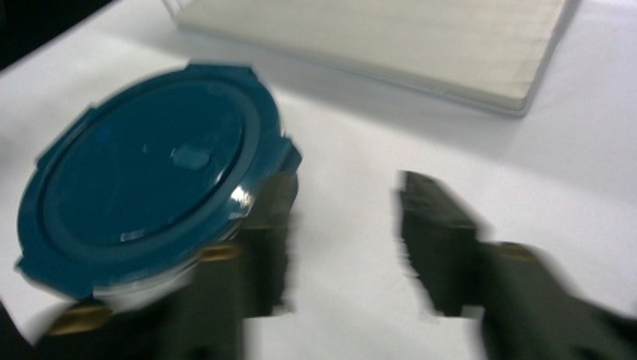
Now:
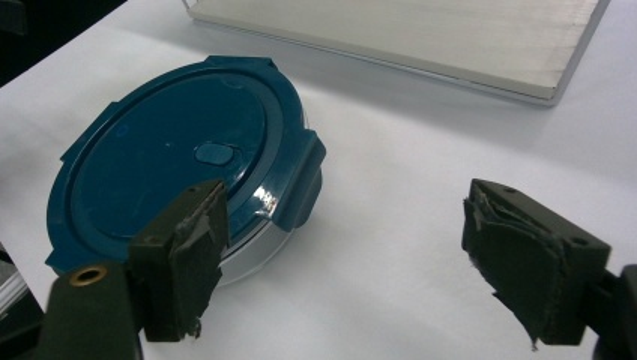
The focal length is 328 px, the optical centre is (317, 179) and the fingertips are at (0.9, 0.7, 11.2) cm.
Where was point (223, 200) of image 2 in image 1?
[196, 204]
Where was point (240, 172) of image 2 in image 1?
[215, 177]
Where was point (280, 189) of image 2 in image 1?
[254, 194]
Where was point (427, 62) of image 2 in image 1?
[405, 72]
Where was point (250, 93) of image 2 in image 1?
[229, 101]
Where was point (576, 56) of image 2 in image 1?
[542, 69]
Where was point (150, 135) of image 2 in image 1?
[128, 139]
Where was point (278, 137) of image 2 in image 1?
[255, 143]
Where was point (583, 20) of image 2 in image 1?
[548, 36]
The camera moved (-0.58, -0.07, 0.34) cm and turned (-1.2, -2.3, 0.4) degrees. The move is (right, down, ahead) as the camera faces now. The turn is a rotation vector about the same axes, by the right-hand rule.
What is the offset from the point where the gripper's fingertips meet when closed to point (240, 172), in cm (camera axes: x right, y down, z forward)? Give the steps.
Match in image 1: (215, 177)
Lens distortion: small
Without the rotation = (215, 177) rotated by (1.2, 2.3, -0.4) degrees = (229, 171)
Disparity in x = 229 − 240 = -11 px
Pixels from centre = 229 − 317 = -88 px
Depth = (focal length × move right − pixels from centre × move ahead) ÷ disparity = (328 × (-0.58) − (-88) × 0.34) ÷ (-11) = (-190.24 − (-29.92)) ÷ (-11) = -160.32 ÷ (-11) = 14.6 cm
Right of the camera = (x − centre x) × depth ÷ focal length = (240 − 317) × 14.6 ÷ 328 = -3.4 cm
Down from the camera = (y − centre y) × depth ÷ focal length = (172 − 179) × 14.6 ÷ 328 = -0.3 cm
From the fingertips = (right, down, depth) − fingertips = (-3.4, -0.3, 14.6) − (0.9, 0.7, 11.2) = (-4.3, -1.0, 3.4) cm
Between the fingers? no
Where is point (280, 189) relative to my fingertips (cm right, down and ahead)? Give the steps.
Match in image 1: (254, 194)
Lens distortion: small
Without the rotation = (254, 194) rotated by (1.2, 2.3, -0.4) degrees = (268, 187)
Disparity in x = 268 − 280 = -12 px
Pixels from centre = 268 − 317 = -49 px
Depth = (focal length × move right − pixels from centre × move ahead) ÷ disparity = (328 × (-0.58) − (-49) × 0.34) ÷ (-12) = (-190.24 − (-16.66)) ÷ (-12) = -173.58 ÷ (-12) = 14.5 cm
Right of the camera = (x − centre x) × depth ÷ focal length = (280 − 317) × 14.5 ÷ 328 = -1.6 cm
Down from the camera = (y − centre y) × depth ÷ focal length = (189 − 179) × 14.5 ÷ 328 = 0.4 cm
From the fingertips = (right, down, depth) − fingertips = (-1.6, 0.4, 14.5) − (0.9, 0.7, 11.2) = (-2.5, -0.3, 3.3) cm
Between the fingers? no
